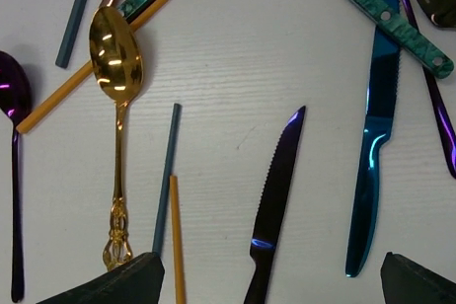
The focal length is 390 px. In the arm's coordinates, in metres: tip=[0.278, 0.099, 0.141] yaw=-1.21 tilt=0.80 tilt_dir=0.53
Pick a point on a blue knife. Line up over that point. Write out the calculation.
Blue knife: at (371, 170)
Where the gripper would land: (304, 222)
Offset right in the image: about 0.047 m
Offset up in the image: about 0.038 m
Image right, in the arm's axes = (cos(yaw), sin(yaw)) = (cos(-1.21), sin(-1.21)) = (0.353, -0.936)
Image up, in the arm's axes = (-sin(yaw), cos(yaw)) = (0.936, 0.353)
Move = offset right * image right + offset up * image up = 0.047 * (0.353, -0.936) + 0.038 * (0.936, 0.353) = (0.052, -0.031) m
Target = tip + move = (0.278, 0.099) + (0.052, -0.031) = (0.330, 0.068) m
Length of the move = sqrt(0.052^2 + (-0.031)^2) = 0.061 m
Lined up before the move (within 0.02 m)? 0.061 >= 0.02, so no
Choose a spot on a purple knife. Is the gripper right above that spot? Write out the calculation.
Purple knife: at (267, 239)
Where the gripper would land: (304, 222)
Offset right in the image: about -0.026 m
Offset up in the image: about -0.013 m
Image right, in the arm's axes = (cos(yaw), sin(yaw)) = (cos(-1.21), sin(-1.21)) = (0.353, -0.936)
Image up, in the arm's axes = (-sin(yaw), cos(yaw)) = (0.936, 0.353)
Move = offset right * image right + offset up * image up = -0.026 * (0.353, -0.936) + (-0.013) * (0.936, 0.353) = (-0.021, 0.020) m
Target = tip + move = (0.278, 0.099) + (-0.021, 0.020) = (0.257, 0.119) m
Length of the move = sqrt((-0.021)^2 + 0.020^2) = 0.029 m
Lined up (within 0.02 m)? 0.029 >= 0.02, so no
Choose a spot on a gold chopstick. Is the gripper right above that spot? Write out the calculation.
Gold chopstick: at (181, 288)
Where the gripper would land: (304, 222)
Offset right in the image: about -0.096 m
Offset up in the image: about -0.054 m
Image right, in the arm's axes = (cos(yaw), sin(yaw)) = (cos(-1.21), sin(-1.21)) = (0.353, -0.936)
Image up, in the arm's axes = (-sin(yaw), cos(yaw)) = (0.936, 0.353)
Move = offset right * image right + offset up * image up = -0.096 * (0.353, -0.936) + (-0.054) * (0.936, 0.353) = (-0.084, 0.071) m
Target = tip + move = (0.278, 0.099) + (-0.084, 0.071) = (0.194, 0.170) m
Length of the move = sqrt((-0.084)^2 + 0.071^2) = 0.110 m
Lined up (within 0.02 m)? 0.110 >= 0.02, so no
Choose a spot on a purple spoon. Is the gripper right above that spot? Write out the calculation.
Purple spoon: at (8, 83)
Where the gripper would land: (304, 222)
Offset right in the image: about -0.228 m
Offset up in the image: about 0.107 m
Image right, in the arm's axes = (cos(yaw), sin(yaw)) = (cos(-1.21), sin(-1.21)) = (0.353, -0.936)
Image up, in the arm's axes = (-sin(yaw), cos(yaw)) = (0.936, 0.353)
Move = offset right * image right + offset up * image up = -0.228 * (0.353, -0.936) + 0.107 * (0.936, 0.353) = (0.020, 0.251) m
Target = tip + move = (0.278, 0.099) + (0.020, 0.251) = (0.298, 0.350) m
Length of the move = sqrt(0.020^2 + 0.251^2) = 0.252 m
Lined up (within 0.02 m)? 0.252 >= 0.02, so no
